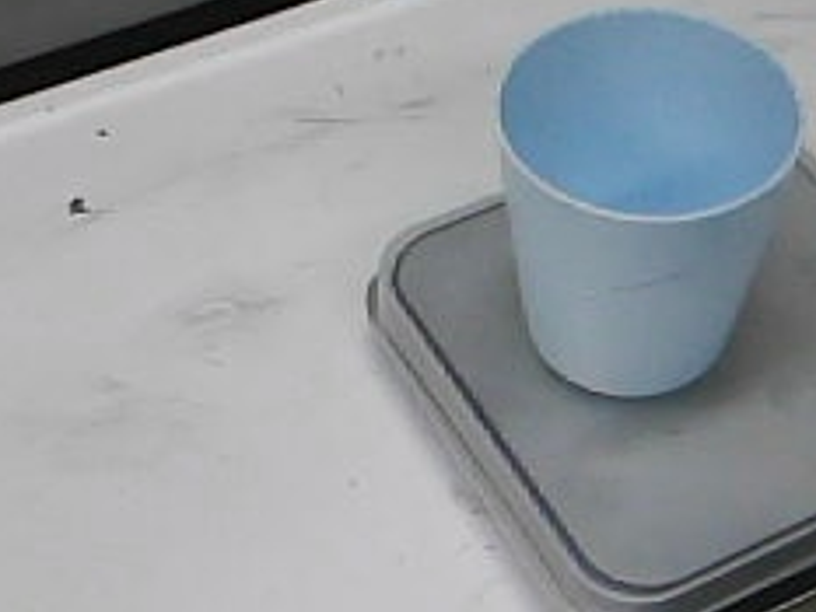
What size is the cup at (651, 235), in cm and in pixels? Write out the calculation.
Real size: about 9.9 cm
Edges: (651, 12), (651, 393)
Apparent size = 393 - 12 = 381 px
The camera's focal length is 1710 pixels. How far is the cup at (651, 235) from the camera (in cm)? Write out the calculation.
Depth = focal length * real size / apparent size = 1710 * 9.9 / 381 = 44.4 cm
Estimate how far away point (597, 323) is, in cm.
43.4
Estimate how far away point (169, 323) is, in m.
0.531
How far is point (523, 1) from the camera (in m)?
0.632
